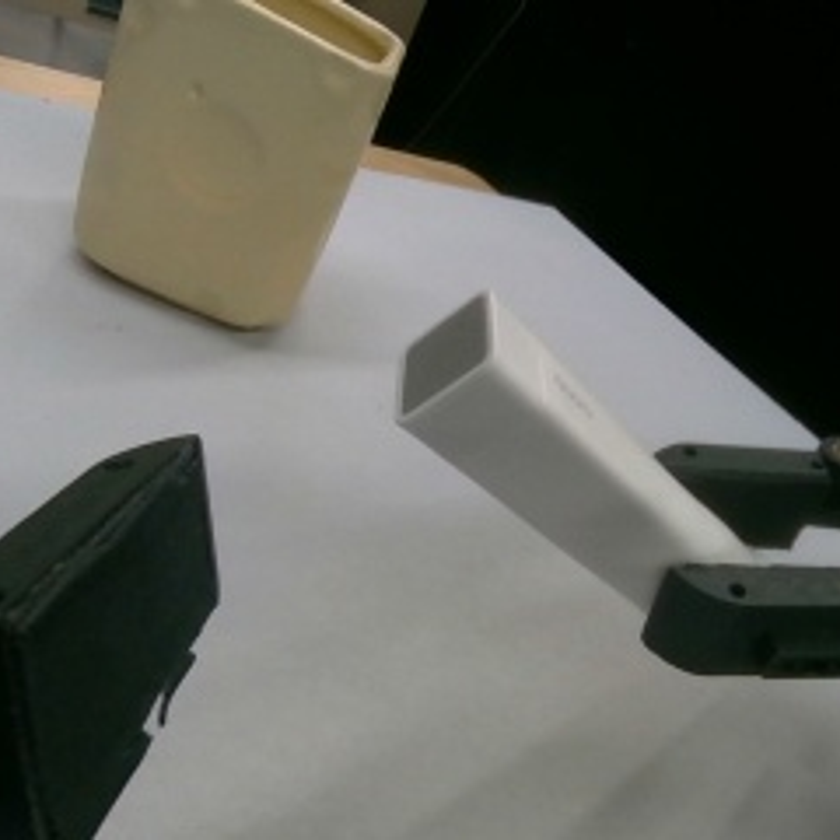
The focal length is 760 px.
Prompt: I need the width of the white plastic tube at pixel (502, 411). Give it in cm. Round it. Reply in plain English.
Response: Width-wise, the white plastic tube at pixel (502, 411) comes in at 2 cm.

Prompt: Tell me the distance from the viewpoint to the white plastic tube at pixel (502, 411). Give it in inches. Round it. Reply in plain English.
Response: Measured from the camera, the white plastic tube at pixel (502, 411) is 4 in away.

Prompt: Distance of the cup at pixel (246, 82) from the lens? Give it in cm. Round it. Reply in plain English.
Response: The estimated depth of the cup at pixel (246, 82) from the camera is 23 cm.

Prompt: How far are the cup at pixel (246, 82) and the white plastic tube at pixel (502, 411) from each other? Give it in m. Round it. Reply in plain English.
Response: The straight-line distance between the cup at pixel (246, 82) and the white plastic tube at pixel (502, 411) is 0.17 m.

